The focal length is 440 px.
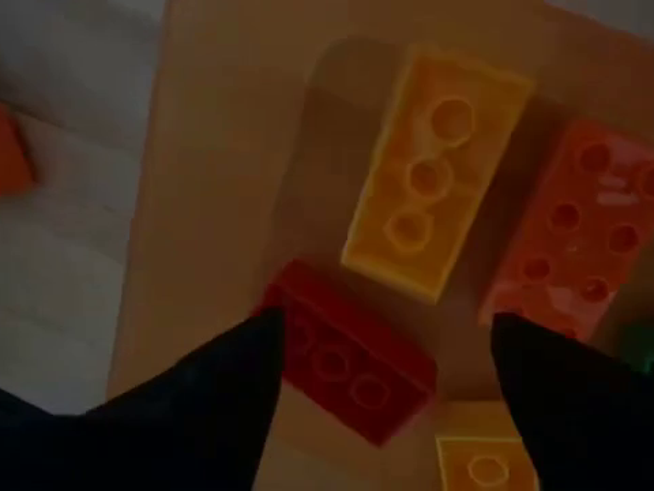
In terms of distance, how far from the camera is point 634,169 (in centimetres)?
10.7

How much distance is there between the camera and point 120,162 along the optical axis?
0.576ft

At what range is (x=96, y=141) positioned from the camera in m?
0.176

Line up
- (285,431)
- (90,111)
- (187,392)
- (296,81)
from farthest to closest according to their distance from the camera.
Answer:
(285,431) > (90,111) > (296,81) > (187,392)

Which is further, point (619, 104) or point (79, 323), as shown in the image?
point (79, 323)

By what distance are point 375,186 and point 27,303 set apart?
7.20 inches

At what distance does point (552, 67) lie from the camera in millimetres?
124

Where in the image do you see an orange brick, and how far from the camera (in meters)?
(586, 232), 0.114 meters

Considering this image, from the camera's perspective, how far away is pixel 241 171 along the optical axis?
16.2 centimetres

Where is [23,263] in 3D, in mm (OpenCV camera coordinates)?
(-137, 8, 207)

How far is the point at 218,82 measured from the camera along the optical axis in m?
0.154

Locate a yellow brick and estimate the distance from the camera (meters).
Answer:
[436, 171], 0.121 meters

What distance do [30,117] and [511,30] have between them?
0.590ft

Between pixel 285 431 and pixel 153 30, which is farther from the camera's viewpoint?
pixel 285 431

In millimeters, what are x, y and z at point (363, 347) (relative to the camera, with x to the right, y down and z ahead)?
(12, 32, 140)

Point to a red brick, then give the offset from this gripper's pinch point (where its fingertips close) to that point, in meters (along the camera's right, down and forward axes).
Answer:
(348, 362), offset (-0.010, 0.019, 0.034)

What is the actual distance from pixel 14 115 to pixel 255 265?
0.114 m

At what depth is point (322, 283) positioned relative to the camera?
0.157 m

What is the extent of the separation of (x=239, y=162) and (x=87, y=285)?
96mm

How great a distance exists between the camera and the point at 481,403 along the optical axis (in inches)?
6.31
